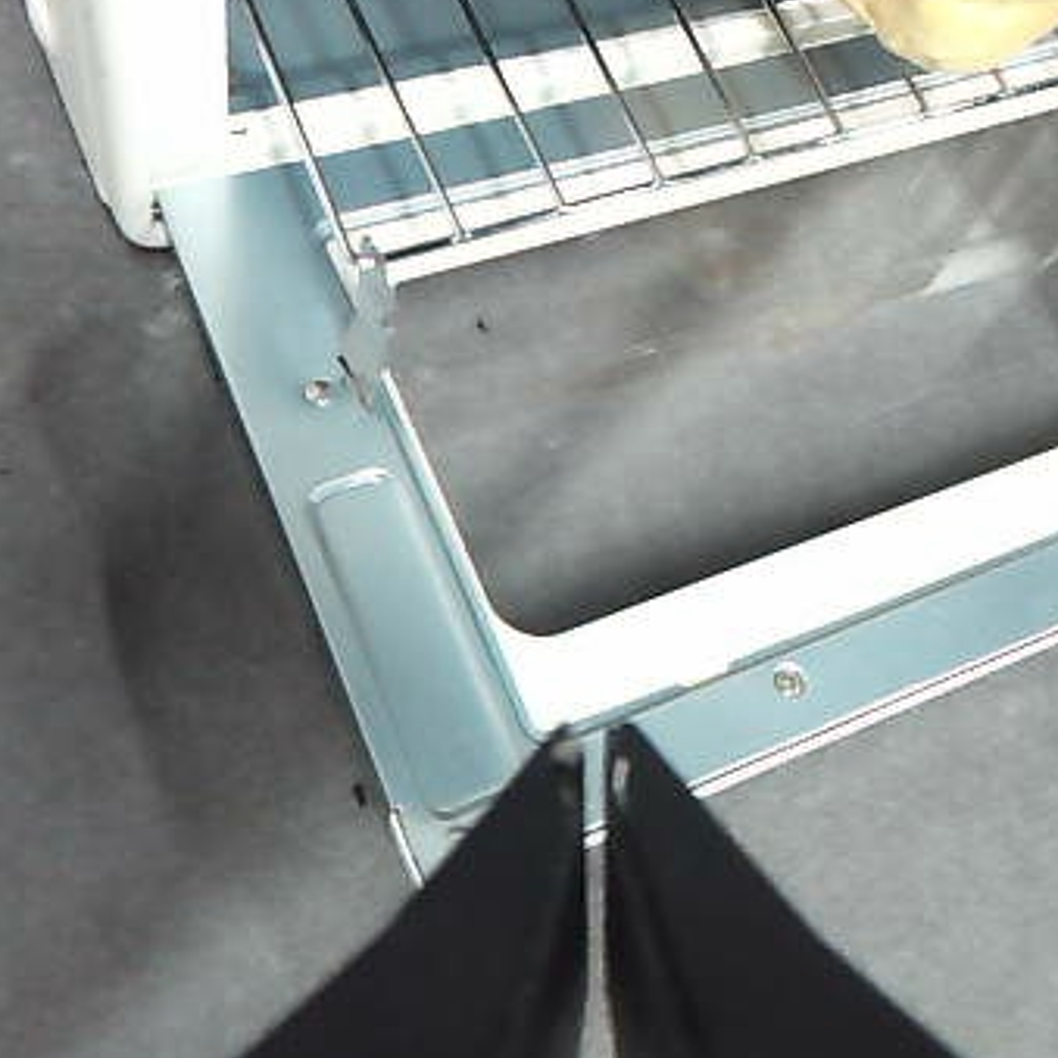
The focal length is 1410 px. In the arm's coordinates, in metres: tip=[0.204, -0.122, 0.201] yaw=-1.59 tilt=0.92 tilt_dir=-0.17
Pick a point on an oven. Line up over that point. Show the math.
Oven: pixel (722, 379)
Where the gripper would land: (423, 1025)
Offset right in the picture ≈ 0.068 m
Offset up in the picture ≈ 0.158 m
Picture right, in the arm's axes = (cos(yaw), sin(yaw)) = (cos(-1.59), sin(-1.59)) = (-0.019, -1.000)
Picture up, in the arm's axes = (-sin(yaw), cos(yaw)) = (1.000, -0.019)
Move = offset right * picture right + offset up * picture up = 0.068 * (-0.019, -1.000) + 0.158 * (1.000, -0.019) = (0.157, -0.071) m
Goal = tip + move = (0.204, -0.122) + (0.157, -0.071) = (0.361, -0.193) m
Distance to move = sqrt(0.157^2 + (-0.071)^2) = 0.172 m
Lined up before the move (within 0.02 m)? 0.172 >= 0.02, so no
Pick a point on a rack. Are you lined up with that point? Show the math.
Rack: pixel (522, 4)
Where the gripper would land: (423, 1025)
Offset right in the picture ≈ 0.007 m
Offset up in the picture ≈ 0.244 m
Picture right, in the arm's axes = (cos(yaw), sin(yaw)) = (cos(-1.59), sin(-1.59)) = (-0.019, -1.000)
Picture up, in the arm's axes = (-sin(yaw), cos(yaw)) = (1.000, -0.019)
Move = offset right * picture right + offset up * picture up = 0.007 * (-0.019, -1.000) + 0.244 * (1.000, -0.019) = (0.244, -0.012) m
Goal = tip + move = (0.204, -0.122) + (0.244, -0.012) = (0.448, -0.134) m
Distance to move = sqrt(0.244^2 + (-0.012)^2) = 0.244 m
Lined up (within 0.02 m)? 0.244 >= 0.02, so no
